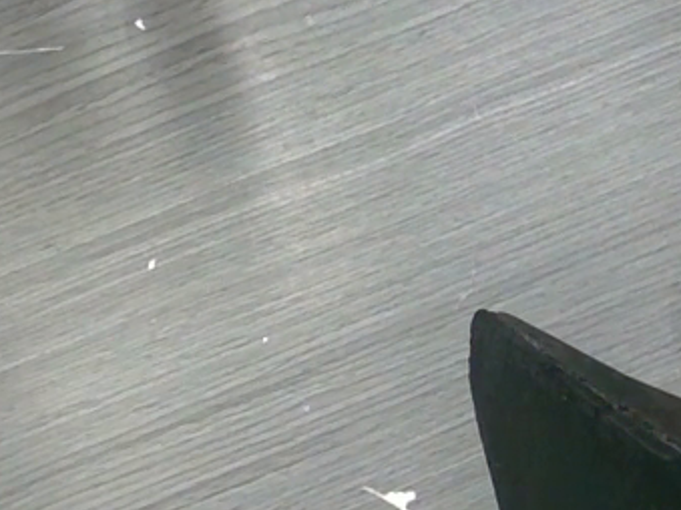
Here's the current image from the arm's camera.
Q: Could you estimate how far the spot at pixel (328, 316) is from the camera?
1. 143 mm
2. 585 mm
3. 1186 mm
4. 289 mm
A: 4. 289 mm
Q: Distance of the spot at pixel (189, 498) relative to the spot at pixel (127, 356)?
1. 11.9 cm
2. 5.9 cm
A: 2. 5.9 cm
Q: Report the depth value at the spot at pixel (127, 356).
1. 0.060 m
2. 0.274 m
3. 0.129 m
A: 2. 0.274 m
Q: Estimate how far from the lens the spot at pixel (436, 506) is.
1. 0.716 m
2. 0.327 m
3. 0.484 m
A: 2. 0.327 m
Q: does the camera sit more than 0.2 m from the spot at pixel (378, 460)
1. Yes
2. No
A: 1. Yes
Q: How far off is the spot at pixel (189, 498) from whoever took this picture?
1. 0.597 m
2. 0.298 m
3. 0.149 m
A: 2. 0.298 m
